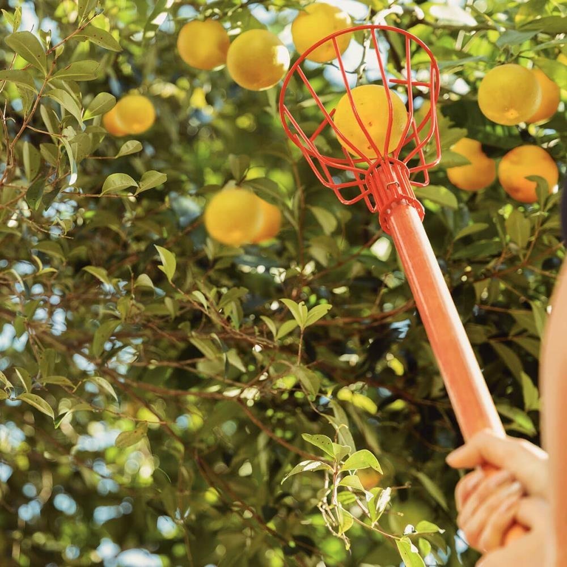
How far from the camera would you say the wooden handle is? 0.86 meters
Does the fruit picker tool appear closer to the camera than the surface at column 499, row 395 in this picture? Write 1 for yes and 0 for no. 1
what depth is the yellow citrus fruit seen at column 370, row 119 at 1.08 meters
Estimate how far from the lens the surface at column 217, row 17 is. 1.53 meters
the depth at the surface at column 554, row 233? 1.47 meters
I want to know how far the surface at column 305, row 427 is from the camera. 1.52 meters
